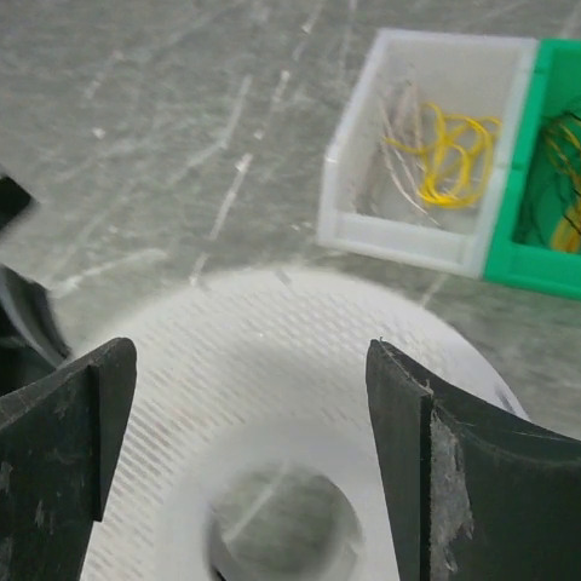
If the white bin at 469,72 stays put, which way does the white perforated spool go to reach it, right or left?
right
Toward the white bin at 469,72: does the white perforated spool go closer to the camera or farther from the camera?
farther
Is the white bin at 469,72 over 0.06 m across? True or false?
true
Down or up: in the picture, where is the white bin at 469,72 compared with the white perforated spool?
up
